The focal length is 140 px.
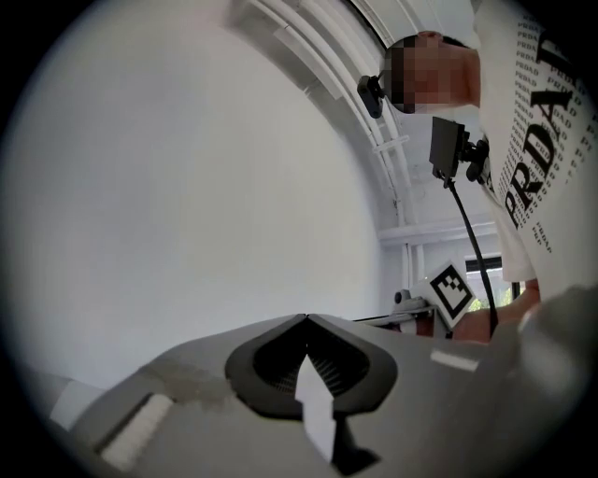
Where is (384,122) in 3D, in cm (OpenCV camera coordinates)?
(89.7, -125.5, 109.9)

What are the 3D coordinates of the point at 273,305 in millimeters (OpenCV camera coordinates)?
(-113, 277, 563)

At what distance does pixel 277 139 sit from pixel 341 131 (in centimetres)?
112.0

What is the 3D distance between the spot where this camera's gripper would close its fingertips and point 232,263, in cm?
42.2

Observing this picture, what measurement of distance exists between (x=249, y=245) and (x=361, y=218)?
3.879ft

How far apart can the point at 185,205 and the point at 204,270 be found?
20.7cm

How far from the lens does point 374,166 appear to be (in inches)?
76.87

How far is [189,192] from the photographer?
0.359 m

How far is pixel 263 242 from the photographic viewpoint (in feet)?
1.808

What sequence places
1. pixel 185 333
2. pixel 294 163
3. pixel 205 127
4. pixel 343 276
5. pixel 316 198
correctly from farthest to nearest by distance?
1. pixel 343 276
2. pixel 316 198
3. pixel 294 163
4. pixel 205 127
5. pixel 185 333

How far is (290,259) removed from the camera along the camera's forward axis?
0.646 m

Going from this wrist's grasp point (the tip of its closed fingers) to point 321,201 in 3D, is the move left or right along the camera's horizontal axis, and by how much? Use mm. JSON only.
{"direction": "right", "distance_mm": 131}

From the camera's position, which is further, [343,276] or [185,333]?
[343,276]

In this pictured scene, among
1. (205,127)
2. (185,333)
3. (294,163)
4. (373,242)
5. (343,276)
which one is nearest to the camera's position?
(185,333)

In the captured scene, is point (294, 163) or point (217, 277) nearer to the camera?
point (217, 277)

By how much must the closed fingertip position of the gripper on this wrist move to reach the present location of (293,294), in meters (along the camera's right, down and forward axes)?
(-0.037, 0.205, 0.539)

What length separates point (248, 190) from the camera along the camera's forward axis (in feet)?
1.682

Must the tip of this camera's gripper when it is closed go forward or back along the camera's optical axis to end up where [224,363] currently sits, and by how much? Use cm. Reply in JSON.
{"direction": "back", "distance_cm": 5.8}

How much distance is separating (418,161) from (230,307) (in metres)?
2.859

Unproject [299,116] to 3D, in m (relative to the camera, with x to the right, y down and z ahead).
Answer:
(-0.003, -0.870, 0.794)

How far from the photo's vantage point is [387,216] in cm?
198.0

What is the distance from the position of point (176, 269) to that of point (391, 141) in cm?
201.9

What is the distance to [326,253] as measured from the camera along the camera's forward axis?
861mm

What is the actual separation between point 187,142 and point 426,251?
8.400 feet

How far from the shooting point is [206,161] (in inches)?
15.50

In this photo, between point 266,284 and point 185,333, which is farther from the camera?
point 266,284

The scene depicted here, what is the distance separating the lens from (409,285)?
62.28 inches
